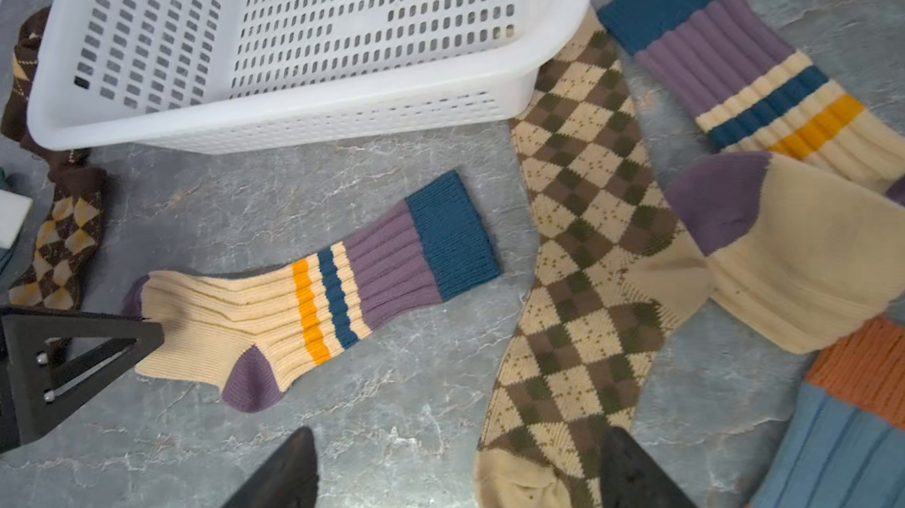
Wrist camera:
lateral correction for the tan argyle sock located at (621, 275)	right
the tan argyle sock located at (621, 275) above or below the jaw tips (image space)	above
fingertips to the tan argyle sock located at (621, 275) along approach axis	4.8 inches
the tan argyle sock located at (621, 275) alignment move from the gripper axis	right: 3.6 inches / down: 1.2 inches
